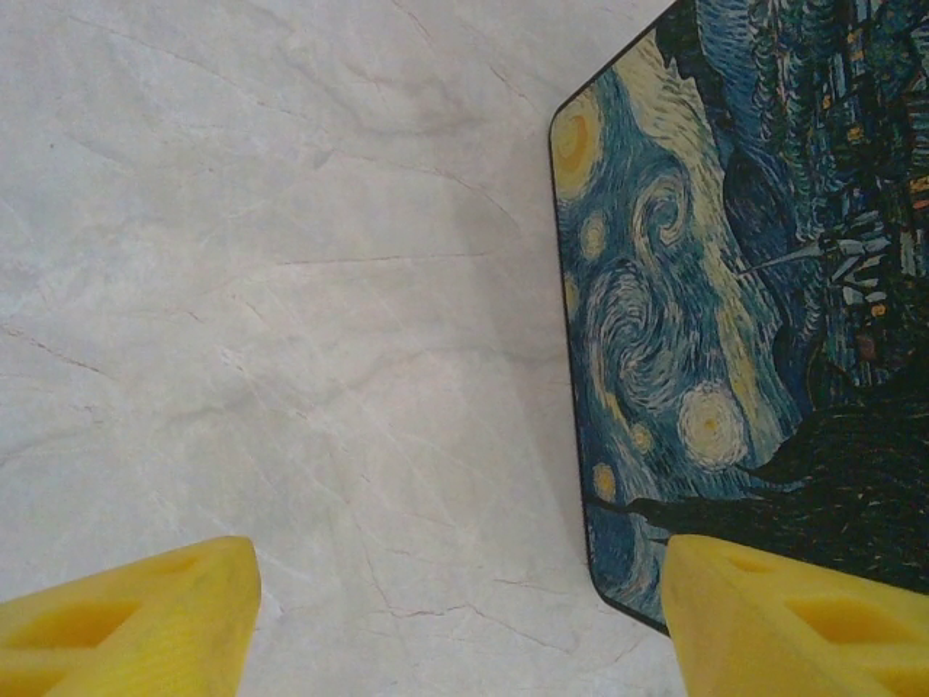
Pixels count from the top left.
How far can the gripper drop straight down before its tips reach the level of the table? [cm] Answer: 16.2
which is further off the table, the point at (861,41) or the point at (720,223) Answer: point at (861,41)
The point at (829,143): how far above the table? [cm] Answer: 14.4
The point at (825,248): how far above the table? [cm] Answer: 14.0
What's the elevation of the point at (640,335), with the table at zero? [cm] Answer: 5.8
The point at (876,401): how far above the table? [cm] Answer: 14.8
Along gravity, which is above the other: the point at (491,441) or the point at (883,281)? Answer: point at (883,281)
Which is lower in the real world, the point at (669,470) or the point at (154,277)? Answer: point at (154,277)
